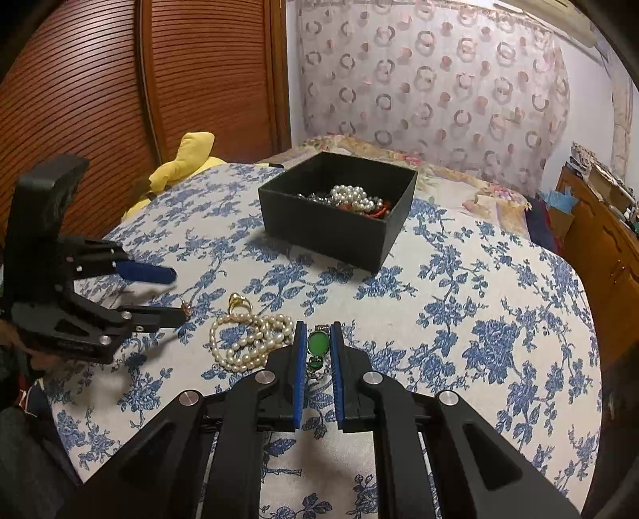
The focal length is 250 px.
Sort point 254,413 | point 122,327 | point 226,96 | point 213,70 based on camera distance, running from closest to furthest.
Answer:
point 254,413 → point 122,327 → point 213,70 → point 226,96

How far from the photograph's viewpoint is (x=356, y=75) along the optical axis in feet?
5.115

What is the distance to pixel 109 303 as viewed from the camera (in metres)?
0.196

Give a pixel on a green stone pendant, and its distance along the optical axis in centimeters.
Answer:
(318, 343), 11.5 centimeters

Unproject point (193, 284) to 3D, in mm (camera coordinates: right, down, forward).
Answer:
(-119, 14, 215)

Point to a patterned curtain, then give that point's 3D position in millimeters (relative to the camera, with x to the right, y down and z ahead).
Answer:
(439, 80), at (928, -1438, 1284)

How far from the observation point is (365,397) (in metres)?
0.073

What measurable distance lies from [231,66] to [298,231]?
1105 millimetres

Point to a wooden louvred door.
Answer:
[119,99]

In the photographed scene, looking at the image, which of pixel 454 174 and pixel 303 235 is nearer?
pixel 303 235

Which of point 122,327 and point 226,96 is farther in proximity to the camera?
point 226,96

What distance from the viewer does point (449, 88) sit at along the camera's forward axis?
129.0 centimetres

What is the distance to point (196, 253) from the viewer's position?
0.810 ft

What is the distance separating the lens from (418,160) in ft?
3.927

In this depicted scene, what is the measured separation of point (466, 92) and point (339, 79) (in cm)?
105.7

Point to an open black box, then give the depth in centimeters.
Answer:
[331, 231], 21.0 centimeters

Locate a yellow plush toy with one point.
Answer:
(187, 159)

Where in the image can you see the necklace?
[247, 339]

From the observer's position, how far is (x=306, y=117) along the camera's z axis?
201.8 cm

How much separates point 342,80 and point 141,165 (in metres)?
1.776

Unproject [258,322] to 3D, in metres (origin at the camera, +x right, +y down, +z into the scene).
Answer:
(-0.043, 0.039, 0.175)

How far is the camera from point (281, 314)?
184 millimetres

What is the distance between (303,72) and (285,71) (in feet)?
0.646
